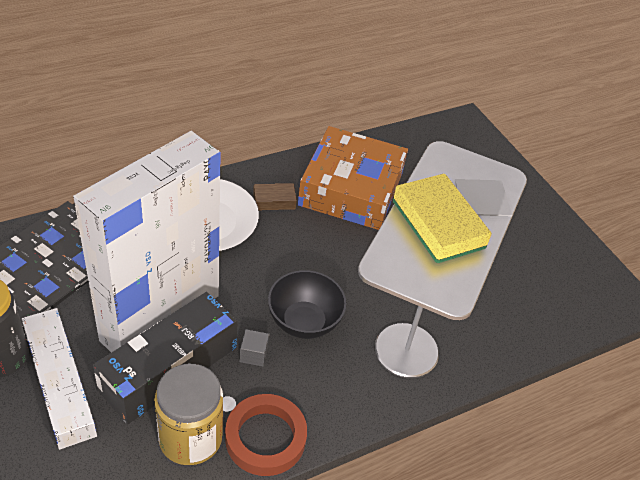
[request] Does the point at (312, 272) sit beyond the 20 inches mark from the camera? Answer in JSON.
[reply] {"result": true}
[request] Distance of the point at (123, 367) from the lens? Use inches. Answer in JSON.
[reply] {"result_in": 41.6}
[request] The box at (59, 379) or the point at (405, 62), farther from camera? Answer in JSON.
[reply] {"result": "point at (405, 62)"}
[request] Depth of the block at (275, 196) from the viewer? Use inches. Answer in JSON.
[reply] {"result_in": 53.8}
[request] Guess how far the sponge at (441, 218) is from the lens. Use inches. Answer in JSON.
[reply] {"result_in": 37.5}
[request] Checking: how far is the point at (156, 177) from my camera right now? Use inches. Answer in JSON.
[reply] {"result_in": 38.4}
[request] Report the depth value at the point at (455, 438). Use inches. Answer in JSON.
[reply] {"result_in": 82.1}
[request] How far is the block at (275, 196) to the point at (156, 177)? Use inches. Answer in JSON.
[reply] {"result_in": 16.2}
